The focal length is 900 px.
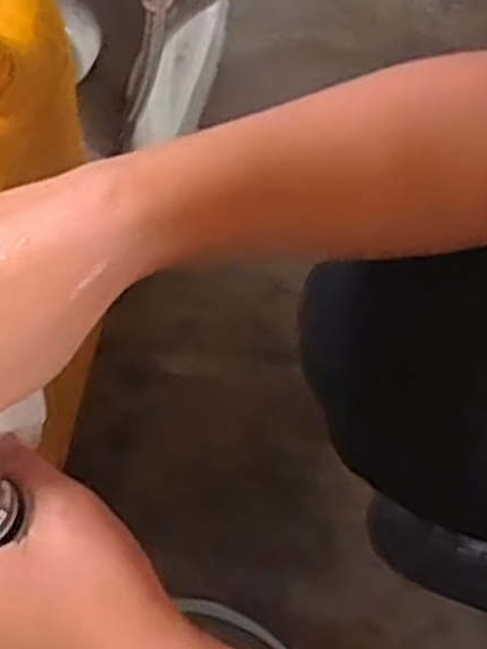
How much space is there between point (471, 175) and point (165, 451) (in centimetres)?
49.3

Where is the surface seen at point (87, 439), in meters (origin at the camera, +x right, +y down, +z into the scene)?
(-0.134, 0.098, 0.766)

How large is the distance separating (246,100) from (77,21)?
0.415 m

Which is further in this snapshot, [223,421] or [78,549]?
[223,421]

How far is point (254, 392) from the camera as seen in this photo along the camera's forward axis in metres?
0.812

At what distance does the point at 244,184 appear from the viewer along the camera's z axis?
0.281 metres

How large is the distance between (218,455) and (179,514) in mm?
64

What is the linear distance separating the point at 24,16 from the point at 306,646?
1.635 feet

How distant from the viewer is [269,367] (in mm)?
821

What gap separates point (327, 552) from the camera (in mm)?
740

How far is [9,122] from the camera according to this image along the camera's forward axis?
18.91 inches

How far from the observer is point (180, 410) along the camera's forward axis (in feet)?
2.616

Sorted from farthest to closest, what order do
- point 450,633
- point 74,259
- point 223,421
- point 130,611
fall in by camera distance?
point 223,421 > point 450,633 > point 130,611 > point 74,259

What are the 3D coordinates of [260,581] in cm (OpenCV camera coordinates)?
(1.1, 20.0, 72.4)

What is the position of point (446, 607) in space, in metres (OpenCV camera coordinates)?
(0.151, 0.213, 0.719)

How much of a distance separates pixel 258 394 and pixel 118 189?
559 millimetres

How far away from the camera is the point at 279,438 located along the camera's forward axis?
795mm

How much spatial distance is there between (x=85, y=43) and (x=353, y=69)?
1.545 feet

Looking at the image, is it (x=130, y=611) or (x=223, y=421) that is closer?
(x=130, y=611)

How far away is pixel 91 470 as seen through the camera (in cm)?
75.2

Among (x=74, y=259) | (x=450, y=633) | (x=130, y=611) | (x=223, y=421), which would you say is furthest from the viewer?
(x=223, y=421)

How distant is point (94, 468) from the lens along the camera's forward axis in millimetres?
752
